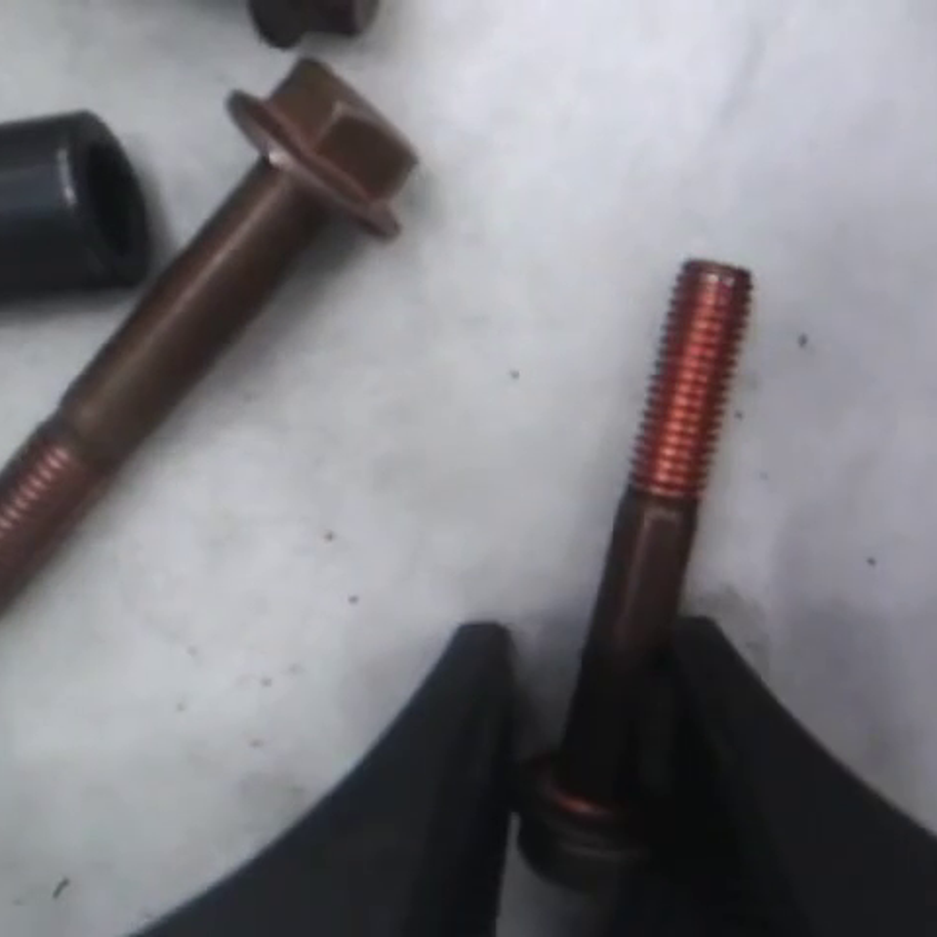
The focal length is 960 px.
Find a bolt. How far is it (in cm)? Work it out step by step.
Position in the image: (578, 824)
Endpoints: (572, 884), (693, 261)
Span in pixels = √((693 - 572)² + (884 - 261)²) = 635 px
Real span ≈ 7.0 cm
Distance = focal length · real span / span in pixels = 960 · 7.0 / 635 = 10.6 cm
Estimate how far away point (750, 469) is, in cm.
12.4
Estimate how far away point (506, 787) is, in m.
0.11
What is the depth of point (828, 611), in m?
0.13
